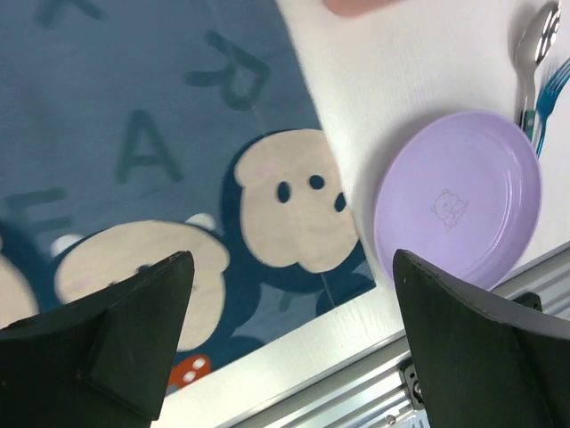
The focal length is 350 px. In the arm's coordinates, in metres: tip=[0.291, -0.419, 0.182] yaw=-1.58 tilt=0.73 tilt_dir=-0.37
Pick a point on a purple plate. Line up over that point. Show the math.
Purple plate: pixel (459, 196)
Where the gripper would land: (237, 201)
Offset right in the picture ≈ 0.235 m
Offset up in the picture ≈ -0.008 m
Picture right, in the arm's axes = (cos(yaw), sin(yaw)) = (cos(-1.58), sin(-1.58)) = (-0.009, -1.000)
Picture up, in the arm's axes = (-sin(yaw), cos(yaw)) = (1.000, -0.009)
Move = offset right · picture right + offset up · picture up = 0.235 · (-0.009, -1.000) + (-0.008) · (1.000, -0.009) = (-0.010, -0.235) m
Target = tip + move = (0.291, -0.419) + (-0.010, -0.235) = (0.281, -0.654) m
Distance to move = √((-0.010)² + (-0.235)²) = 0.235 m
Lined up before the move (within 0.02 m)? 0.235 ≥ 0.02, so no
